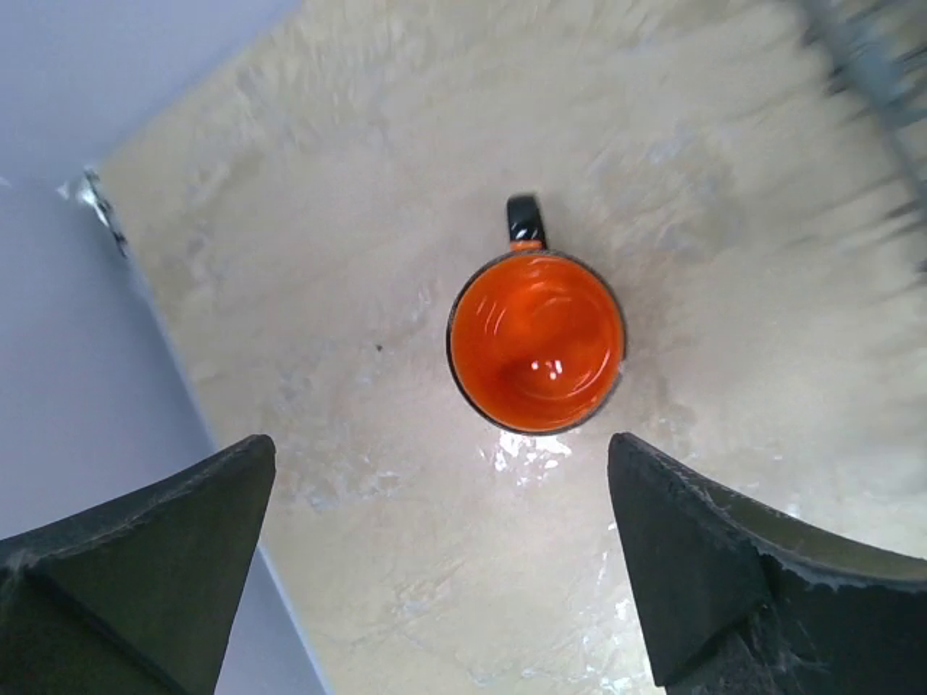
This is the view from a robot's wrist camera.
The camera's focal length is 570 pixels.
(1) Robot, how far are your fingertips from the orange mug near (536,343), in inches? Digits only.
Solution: 8.0
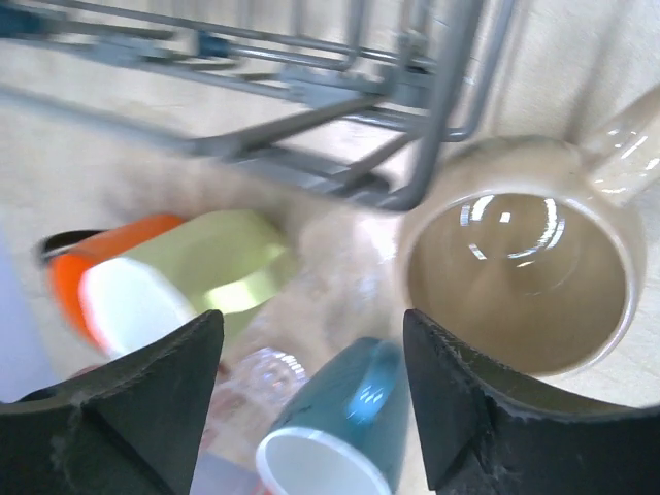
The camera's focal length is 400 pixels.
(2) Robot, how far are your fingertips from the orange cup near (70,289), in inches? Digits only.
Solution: 9.0
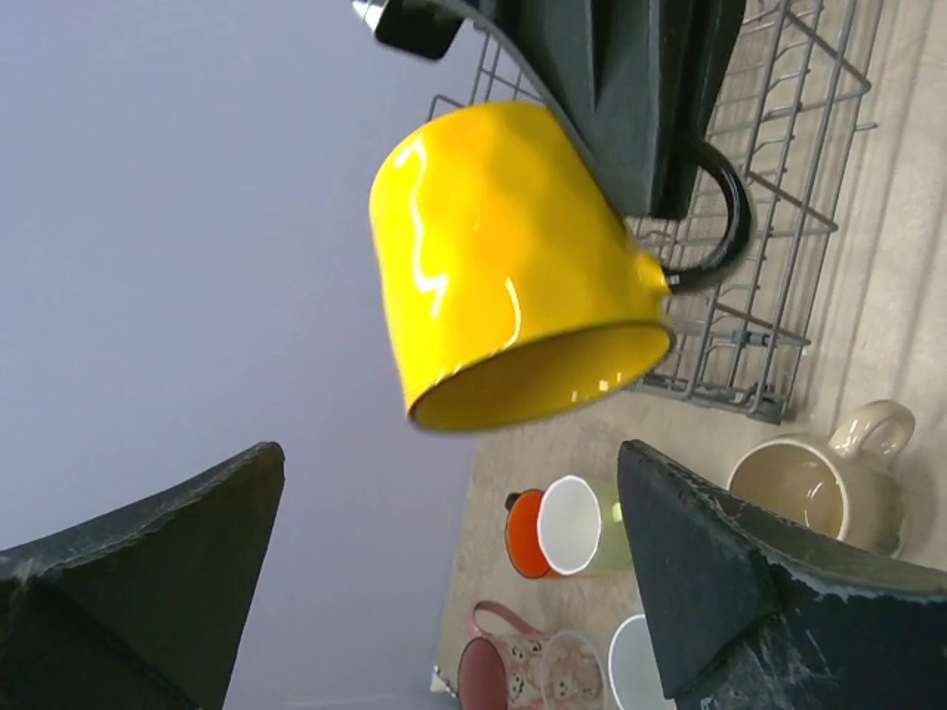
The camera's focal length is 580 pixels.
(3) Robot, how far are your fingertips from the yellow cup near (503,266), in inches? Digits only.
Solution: 2.0
